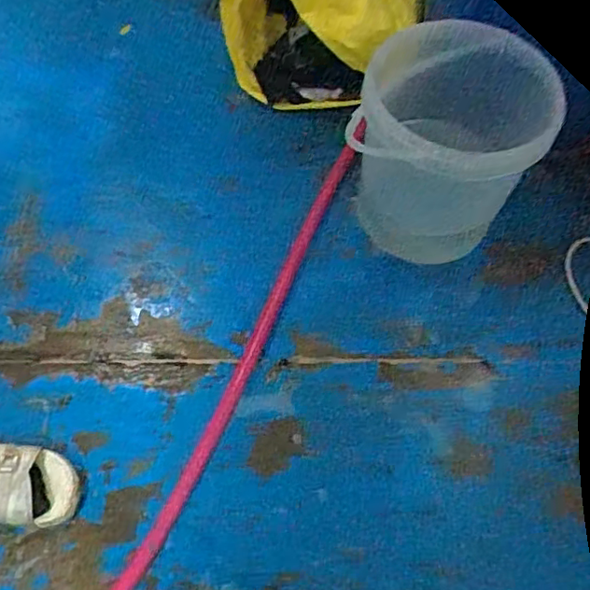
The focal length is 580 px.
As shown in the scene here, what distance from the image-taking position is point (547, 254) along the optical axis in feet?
3.142

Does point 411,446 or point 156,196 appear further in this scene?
point 156,196

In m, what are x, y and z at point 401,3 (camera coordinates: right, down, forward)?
(0.203, -0.553, 1.103)

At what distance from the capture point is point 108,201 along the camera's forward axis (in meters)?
1.032

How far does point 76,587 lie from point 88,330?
1.140ft

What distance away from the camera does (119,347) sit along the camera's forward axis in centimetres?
87.5

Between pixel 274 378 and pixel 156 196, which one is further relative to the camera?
pixel 156 196

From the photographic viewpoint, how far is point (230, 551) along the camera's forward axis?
0.749m

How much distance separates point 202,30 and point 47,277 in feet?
1.891

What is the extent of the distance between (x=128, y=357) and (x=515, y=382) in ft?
1.888

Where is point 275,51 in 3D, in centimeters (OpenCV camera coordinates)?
(-3.7, -47.5, 113.8)

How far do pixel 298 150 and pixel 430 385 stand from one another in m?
0.510

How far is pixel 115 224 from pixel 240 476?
49.6cm

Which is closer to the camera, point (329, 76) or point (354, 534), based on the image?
point (354, 534)

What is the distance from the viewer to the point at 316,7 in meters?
0.997

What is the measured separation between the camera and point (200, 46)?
1.170m

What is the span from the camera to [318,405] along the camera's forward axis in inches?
33.64

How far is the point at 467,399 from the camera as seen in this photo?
2.812 feet

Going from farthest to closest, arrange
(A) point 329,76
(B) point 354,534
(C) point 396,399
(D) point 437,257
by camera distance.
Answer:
1. (A) point 329,76
2. (D) point 437,257
3. (C) point 396,399
4. (B) point 354,534

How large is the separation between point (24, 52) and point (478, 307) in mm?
1082

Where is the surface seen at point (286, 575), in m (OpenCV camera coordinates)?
(-0.011, 0.353, 0.733)

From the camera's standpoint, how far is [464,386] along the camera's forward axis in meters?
0.866

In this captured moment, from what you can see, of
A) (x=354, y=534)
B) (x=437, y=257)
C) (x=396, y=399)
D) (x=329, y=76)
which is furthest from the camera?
(x=329, y=76)
